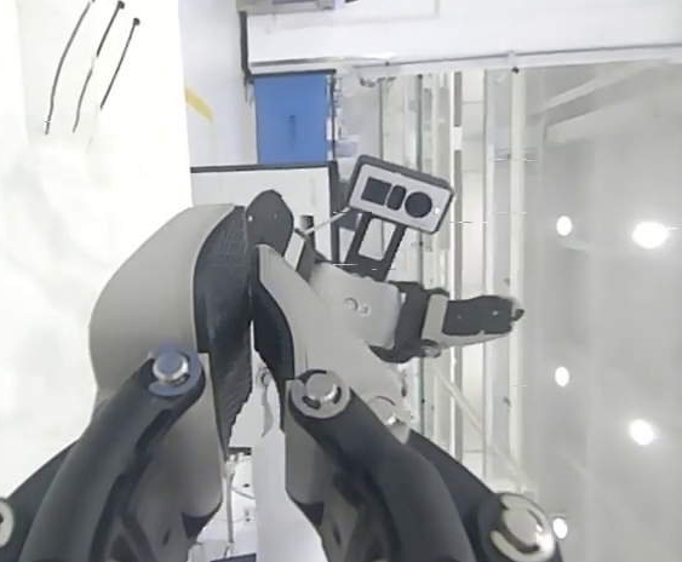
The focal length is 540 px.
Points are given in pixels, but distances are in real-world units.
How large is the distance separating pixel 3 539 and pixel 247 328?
0.062 m

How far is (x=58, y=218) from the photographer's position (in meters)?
0.320

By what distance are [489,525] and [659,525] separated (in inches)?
198.63

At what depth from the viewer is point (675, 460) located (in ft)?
13.876

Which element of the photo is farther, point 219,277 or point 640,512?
point 640,512

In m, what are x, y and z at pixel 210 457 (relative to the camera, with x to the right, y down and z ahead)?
(-0.023, 0.029, 0.091)

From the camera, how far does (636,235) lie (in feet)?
13.547

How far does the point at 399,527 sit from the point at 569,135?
185.18 inches

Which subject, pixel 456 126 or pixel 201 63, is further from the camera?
pixel 456 126

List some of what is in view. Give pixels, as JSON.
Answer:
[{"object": "spare ties", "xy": [92, 55]}]

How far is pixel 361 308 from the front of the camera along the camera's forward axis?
311 mm

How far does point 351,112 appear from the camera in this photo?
427.1cm

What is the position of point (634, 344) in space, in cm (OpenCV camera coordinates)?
(194.9, 39.1, 429.7)

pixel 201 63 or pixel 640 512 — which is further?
pixel 640 512

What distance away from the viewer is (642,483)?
174.79 inches

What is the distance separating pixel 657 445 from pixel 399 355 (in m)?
4.596

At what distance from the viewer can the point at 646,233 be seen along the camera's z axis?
4.083 metres

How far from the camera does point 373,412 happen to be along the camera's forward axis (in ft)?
0.294
